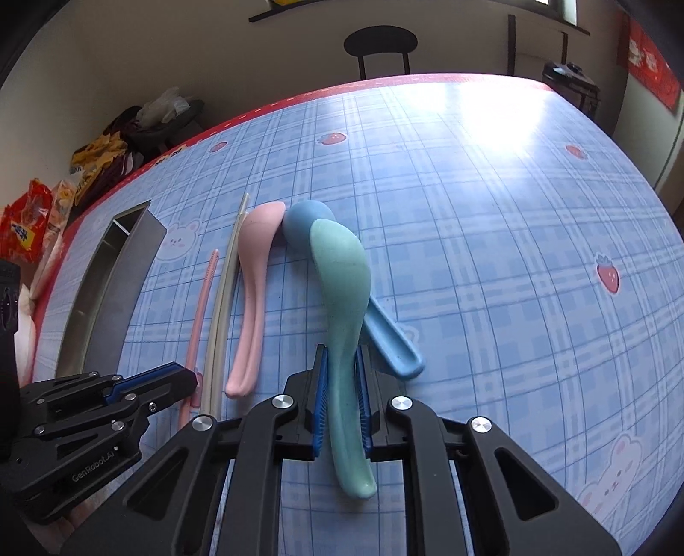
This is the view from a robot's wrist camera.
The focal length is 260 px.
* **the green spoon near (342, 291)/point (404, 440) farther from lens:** the green spoon near (342, 291)
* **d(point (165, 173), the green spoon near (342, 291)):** 38.4 centimetres
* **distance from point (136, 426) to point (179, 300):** 11.9 centimetres
